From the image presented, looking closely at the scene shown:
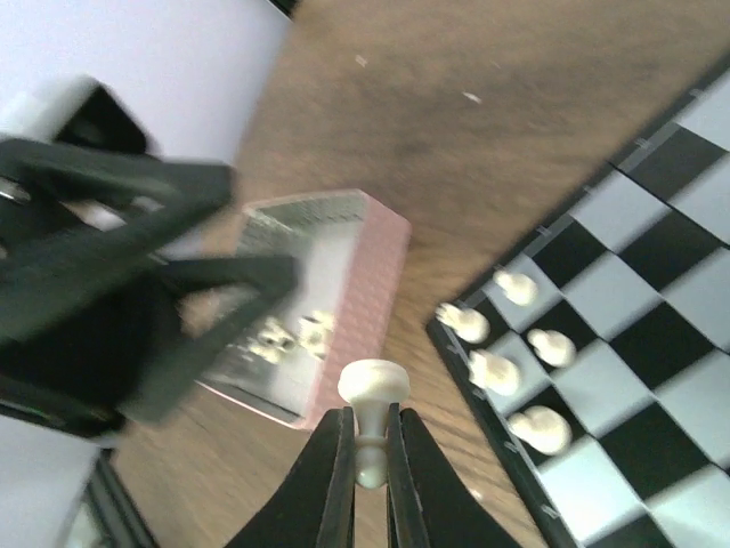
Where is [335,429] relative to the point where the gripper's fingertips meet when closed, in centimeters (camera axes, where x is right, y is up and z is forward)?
(-0.6, 0.7, -1.6)

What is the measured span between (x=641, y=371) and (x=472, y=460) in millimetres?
104

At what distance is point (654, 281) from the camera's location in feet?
0.668

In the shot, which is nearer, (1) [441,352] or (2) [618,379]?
(2) [618,379]

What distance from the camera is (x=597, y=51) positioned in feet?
0.933

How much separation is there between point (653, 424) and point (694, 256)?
0.250 feet

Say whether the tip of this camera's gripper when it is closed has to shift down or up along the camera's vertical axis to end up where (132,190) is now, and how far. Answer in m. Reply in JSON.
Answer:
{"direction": "up", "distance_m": 0.059}

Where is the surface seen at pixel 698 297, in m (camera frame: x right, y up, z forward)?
(0.145, -0.010, 0.190)

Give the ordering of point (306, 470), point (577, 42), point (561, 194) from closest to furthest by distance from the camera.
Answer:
point (306, 470) → point (561, 194) → point (577, 42)

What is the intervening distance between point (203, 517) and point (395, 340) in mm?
257

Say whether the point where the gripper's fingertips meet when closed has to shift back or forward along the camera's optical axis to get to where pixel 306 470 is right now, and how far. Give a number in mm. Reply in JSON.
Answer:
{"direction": "back", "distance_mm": 30}

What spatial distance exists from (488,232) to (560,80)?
0.114 m

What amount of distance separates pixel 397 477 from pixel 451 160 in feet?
1.000

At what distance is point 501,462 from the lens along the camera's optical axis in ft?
0.732

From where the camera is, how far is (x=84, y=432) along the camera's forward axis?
159 millimetres

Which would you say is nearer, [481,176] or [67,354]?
[67,354]

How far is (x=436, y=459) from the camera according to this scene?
0.222 feet

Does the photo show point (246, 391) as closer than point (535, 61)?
No

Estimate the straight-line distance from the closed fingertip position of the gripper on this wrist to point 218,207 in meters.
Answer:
0.071

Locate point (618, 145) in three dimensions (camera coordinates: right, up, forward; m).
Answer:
(0.147, 0.074, 0.254)

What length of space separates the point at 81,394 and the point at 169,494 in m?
0.383

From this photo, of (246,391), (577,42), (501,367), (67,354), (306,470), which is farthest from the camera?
(246,391)

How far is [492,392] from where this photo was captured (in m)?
0.240

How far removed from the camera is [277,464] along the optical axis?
1.179 ft

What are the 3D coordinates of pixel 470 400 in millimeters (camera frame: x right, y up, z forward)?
(60, -70, 247)

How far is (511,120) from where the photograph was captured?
12.35 inches

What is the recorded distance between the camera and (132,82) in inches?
23.10
